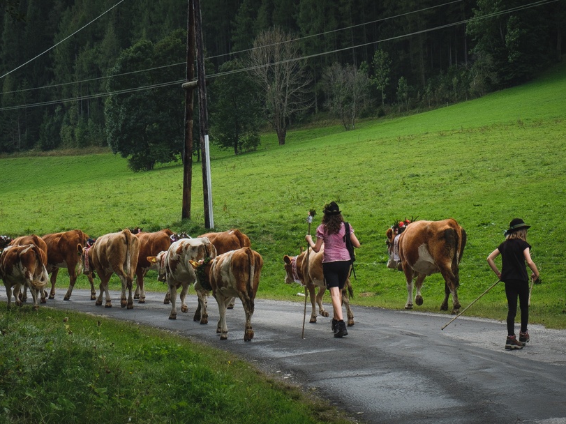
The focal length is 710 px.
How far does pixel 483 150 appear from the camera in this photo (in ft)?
143

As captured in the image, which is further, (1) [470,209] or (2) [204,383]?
(1) [470,209]

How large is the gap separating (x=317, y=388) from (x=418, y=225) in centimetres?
911

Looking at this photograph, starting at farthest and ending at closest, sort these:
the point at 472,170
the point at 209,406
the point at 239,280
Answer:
the point at 472,170 → the point at 239,280 → the point at 209,406

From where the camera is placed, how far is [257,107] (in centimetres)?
7570

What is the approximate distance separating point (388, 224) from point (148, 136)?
4489 centimetres

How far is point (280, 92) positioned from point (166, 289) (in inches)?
2275

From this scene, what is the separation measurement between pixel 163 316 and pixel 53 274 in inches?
317

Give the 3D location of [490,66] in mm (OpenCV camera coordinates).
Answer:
(22964, -16086, 79711)

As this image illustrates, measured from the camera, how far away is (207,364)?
9.88 m

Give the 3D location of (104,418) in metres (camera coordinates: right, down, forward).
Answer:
(-1.86, 2.14, 7.35)

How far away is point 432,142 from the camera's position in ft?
168

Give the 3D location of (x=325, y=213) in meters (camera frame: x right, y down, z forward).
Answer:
(0.75, 0.03, 12.67)

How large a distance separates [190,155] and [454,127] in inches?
1279

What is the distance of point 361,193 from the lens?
36453 millimetres

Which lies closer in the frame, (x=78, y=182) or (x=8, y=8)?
(x=8, y=8)

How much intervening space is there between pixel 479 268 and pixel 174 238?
9865 millimetres

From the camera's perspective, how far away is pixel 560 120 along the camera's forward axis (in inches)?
1978

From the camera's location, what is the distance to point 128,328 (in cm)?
1316

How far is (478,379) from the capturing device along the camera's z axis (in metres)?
9.01

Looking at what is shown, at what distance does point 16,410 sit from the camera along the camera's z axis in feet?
23.6

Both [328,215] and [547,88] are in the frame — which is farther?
[547,88]

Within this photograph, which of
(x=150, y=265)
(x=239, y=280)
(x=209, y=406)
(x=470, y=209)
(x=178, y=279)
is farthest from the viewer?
(x=470, y=209)
